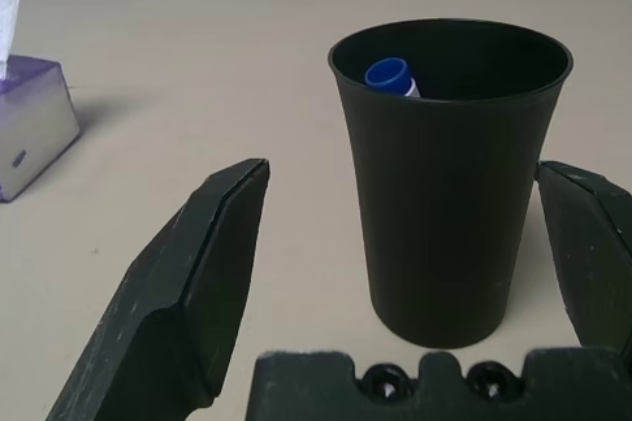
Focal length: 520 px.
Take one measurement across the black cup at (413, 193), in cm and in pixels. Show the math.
True size ≈ 13.2 cm
Opposite edges: (380, 317), (461, 20)
Apparent size = √((461 − 380)² + (317 − 20)²) = 308 px
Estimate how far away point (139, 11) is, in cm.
74.5
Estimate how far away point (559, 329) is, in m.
0.21
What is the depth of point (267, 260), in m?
0.26
